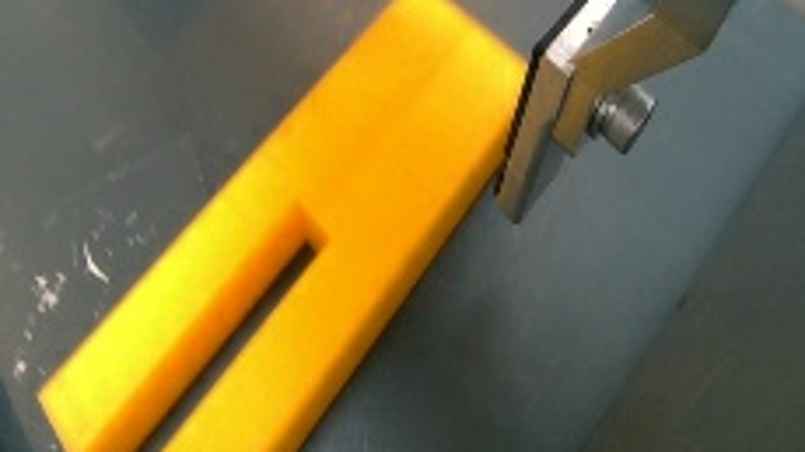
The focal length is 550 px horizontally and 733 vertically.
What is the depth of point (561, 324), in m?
0.160
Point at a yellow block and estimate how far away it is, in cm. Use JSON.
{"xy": [393, 145], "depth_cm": 16.5}
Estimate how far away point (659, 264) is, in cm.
16.6
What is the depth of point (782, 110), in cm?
18.6
